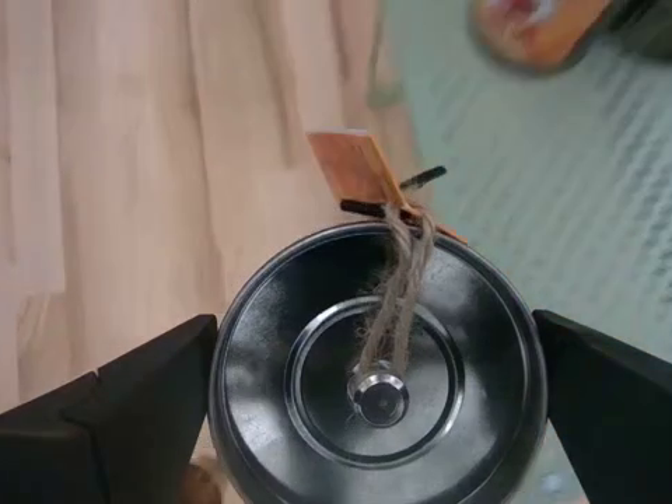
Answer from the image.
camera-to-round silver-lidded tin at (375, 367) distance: 9.7cm
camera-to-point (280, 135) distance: 42.6cm
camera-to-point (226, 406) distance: 9.7cm
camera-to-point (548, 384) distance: 9.6cm
